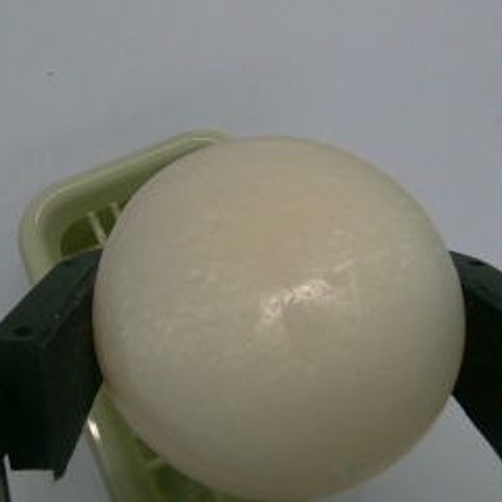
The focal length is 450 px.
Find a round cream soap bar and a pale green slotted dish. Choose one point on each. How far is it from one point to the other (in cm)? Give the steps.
Round cream soap bar: pixel (281, 306), depth: about 6.7 cm
Pale green slotted dish: pixel (72, 214), depth: about 15.7 cm
Gap in the image plane: about 6.3 cm
Depth gap = 15.7 - 6.7 = 9.0 cm
Straight-line distance = sqrt(gap in the image plane^2 + depth gap^2) = sqrt(6.3^2 + 9.0^2) = 11.0 cm
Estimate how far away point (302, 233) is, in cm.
7.1
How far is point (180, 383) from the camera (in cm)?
6.7
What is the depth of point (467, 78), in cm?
22.1
